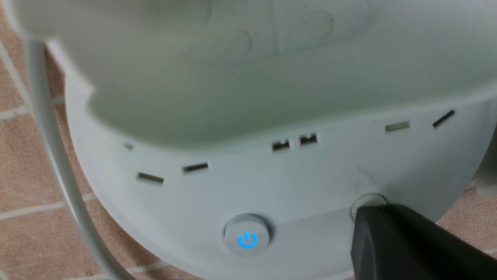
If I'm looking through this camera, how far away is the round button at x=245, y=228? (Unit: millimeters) The round button at x=245, y=228 sits about 117 mm away.
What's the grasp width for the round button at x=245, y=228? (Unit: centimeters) Roughly 1.5 cm.
